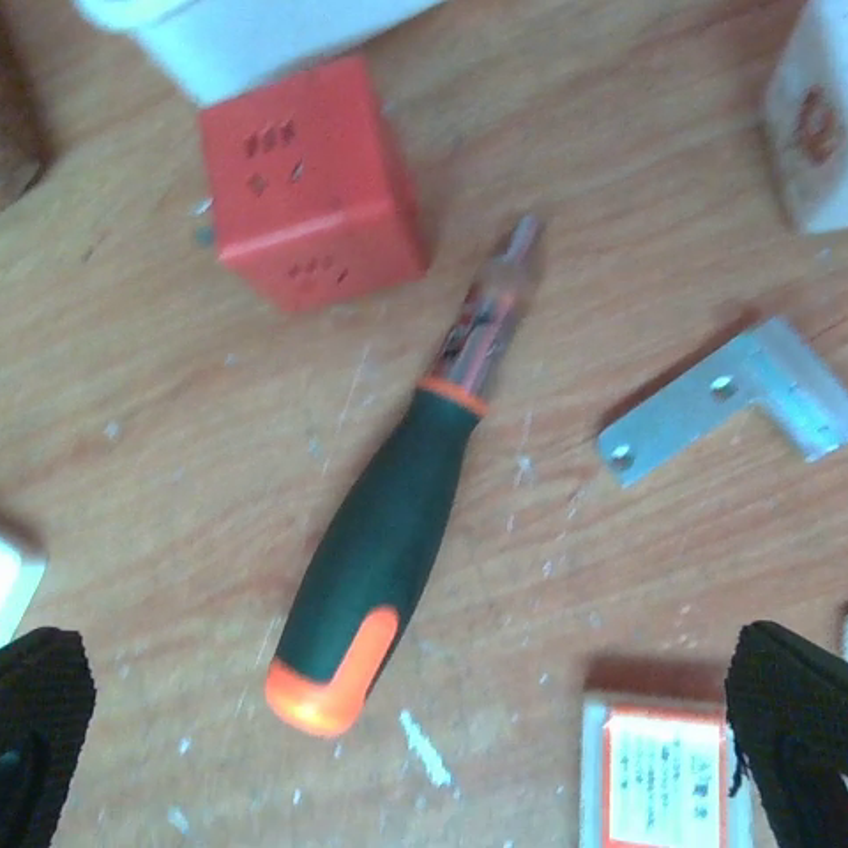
Relative to my gripper, is the metal bracket on the left or the right? Use a full sentence.
Answer: To grasp the metal bracket, the jaws have to slide right.
Relative to my gripper, is the red cube on the left or the right? Use a full sentence.
Answer: To grasp the red cube, the jaws have to slide left.
Relative to my gripper, is the green-and-orange screwdriver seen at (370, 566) on the left or the right? Use a full sentence.
Answer: To grasp the green-and-orange screwdriver, the jaws have to slide left.
Looking at this photo, what's the depth of the metal bracket? Use a full sentence.
Answer: The z-distance from the camera to the metal bracket is 8.6 in.
Give the along-axis distance from the fingertip plane to the red cube. Use a full sentence.
Answer: Projected onto the approach axis, the distance from the fingertips to the red cube comes to 5.9 in.
What advance is still needed to bring the fingertips level with the green-and-orange screwdriver? Use a full sentence.
Answer: Depth-wise, along the approach, the green-and-orange screwdriver lies in front of the fingers by 4.0 in.
The red cube - up or down from the gripper axis in the wrist image? Use a full sentence.
Answer: In image space, the end effector points at the red cube after moving up.
